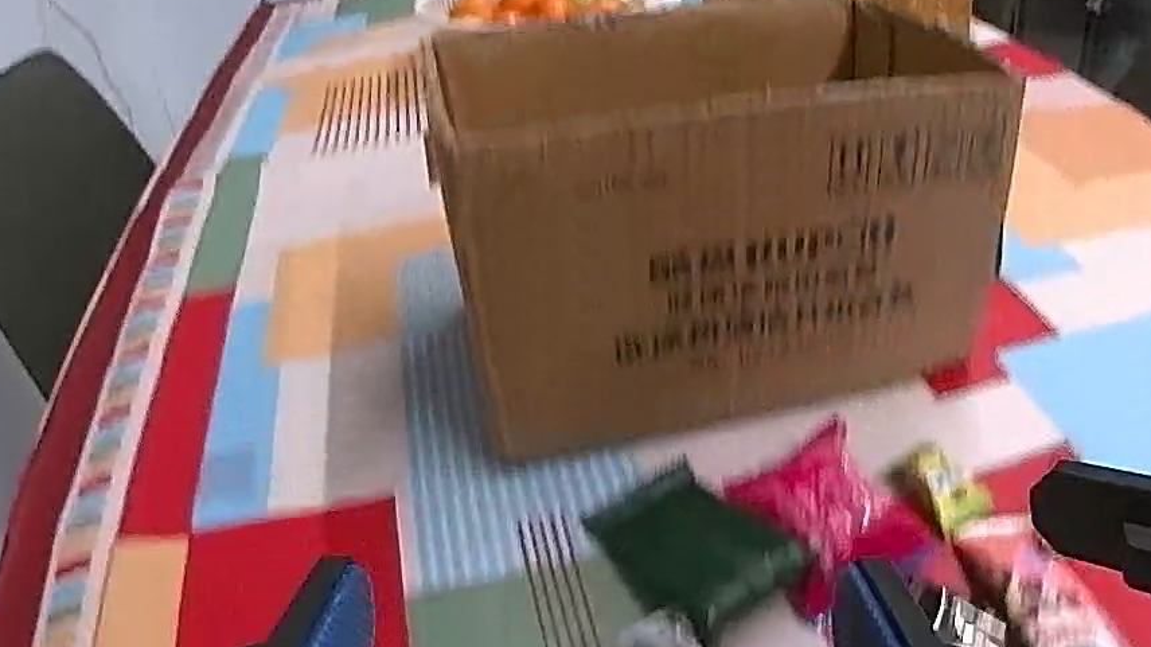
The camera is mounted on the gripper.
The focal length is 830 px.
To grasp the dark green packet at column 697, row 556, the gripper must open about 5.3cm.
